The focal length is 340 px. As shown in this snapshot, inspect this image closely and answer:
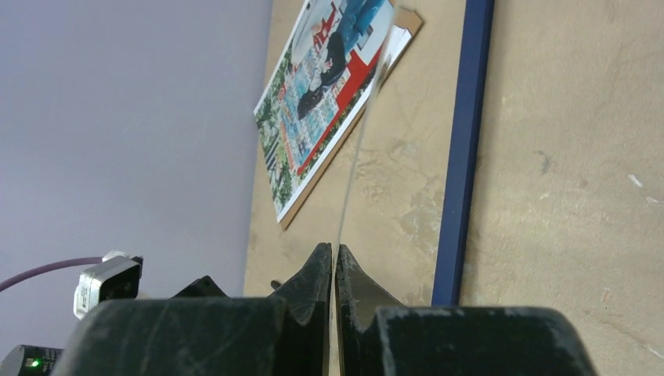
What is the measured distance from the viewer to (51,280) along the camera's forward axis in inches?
23.76

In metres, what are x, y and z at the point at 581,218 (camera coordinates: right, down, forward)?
(0.163, 0.017, 0.226)

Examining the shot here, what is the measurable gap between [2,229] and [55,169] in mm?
124

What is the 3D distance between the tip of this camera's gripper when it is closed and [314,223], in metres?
0.382

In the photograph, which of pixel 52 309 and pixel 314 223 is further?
pixel 52 309

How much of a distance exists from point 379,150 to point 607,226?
241 mm

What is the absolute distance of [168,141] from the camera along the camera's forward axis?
686 mm

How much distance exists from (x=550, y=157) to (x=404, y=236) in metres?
0.161

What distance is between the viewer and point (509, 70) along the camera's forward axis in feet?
0.903

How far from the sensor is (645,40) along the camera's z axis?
204 millimetres

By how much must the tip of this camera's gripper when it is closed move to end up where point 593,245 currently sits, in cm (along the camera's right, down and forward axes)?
(16.8, 0.8, 7.1)

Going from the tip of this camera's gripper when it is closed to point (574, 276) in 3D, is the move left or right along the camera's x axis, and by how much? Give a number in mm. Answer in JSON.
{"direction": "right", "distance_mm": 161}

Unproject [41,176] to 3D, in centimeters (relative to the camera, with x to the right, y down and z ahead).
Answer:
(-51.6, -2.8, 58.3)

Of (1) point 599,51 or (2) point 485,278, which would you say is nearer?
(1) point 599,51

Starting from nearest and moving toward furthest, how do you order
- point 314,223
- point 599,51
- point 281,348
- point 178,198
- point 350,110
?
point 281,348
point 599,51
point 350,110
point 314,223
point 178,198

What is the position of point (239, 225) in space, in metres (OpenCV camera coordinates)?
(-0.225, 0.076, 0.780)

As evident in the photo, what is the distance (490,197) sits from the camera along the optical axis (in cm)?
28.2

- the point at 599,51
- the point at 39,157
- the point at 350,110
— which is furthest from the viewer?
the point at 39,157

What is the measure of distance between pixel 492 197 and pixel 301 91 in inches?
15.95

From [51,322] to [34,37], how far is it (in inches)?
19.56

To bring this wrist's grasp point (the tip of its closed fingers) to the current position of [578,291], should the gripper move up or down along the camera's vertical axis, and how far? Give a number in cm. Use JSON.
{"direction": "down", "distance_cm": 4.0}

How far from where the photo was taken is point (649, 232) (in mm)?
196

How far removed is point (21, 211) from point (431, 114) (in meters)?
0.685

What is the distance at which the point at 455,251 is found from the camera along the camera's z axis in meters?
0.287

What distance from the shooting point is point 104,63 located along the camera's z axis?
2.024 ft

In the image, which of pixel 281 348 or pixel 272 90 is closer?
pixel 281 348

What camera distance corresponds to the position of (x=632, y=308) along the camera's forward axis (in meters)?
0.201
